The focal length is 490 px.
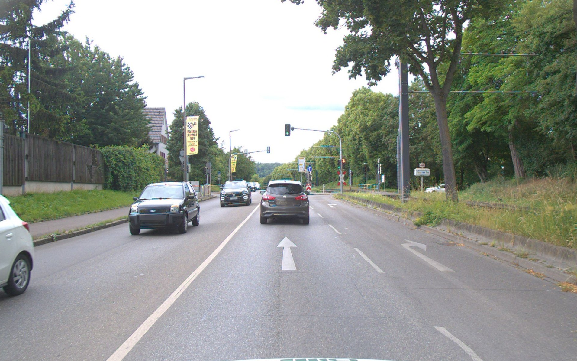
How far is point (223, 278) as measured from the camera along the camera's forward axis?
7.66 meters

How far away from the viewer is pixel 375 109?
72162mm

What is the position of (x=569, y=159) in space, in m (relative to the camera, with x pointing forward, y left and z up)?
(32.14, -18.64, 1.35)

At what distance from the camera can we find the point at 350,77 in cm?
1891

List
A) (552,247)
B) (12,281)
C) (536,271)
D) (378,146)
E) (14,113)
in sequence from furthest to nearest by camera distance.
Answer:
(378,146)
(14,113)
(552,247)
(536,271)
(12,281)

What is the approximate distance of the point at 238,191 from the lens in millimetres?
30069

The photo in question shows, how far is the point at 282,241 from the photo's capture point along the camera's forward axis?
40.2ft

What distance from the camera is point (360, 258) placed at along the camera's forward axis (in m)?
9.65

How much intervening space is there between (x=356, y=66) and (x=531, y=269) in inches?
474

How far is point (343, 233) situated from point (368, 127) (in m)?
57.2

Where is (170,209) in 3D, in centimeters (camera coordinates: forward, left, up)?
(1502, 361, -85)

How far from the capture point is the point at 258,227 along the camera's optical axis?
16025 mm

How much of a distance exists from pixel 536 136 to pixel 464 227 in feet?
84.6

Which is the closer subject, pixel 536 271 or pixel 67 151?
pixel 536 271

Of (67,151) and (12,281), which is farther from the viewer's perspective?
(67,151)

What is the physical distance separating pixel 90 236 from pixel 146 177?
23961 mm

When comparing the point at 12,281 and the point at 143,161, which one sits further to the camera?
the point at 143,161

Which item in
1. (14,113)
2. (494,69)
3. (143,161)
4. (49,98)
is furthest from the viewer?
(143,161)

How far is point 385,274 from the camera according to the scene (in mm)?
7796

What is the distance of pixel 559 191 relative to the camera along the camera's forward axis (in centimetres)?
963

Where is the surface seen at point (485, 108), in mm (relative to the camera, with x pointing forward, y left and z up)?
(37039, -14995, 5224)

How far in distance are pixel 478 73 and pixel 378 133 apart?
1230 inches

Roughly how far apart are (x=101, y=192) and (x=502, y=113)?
30.2m
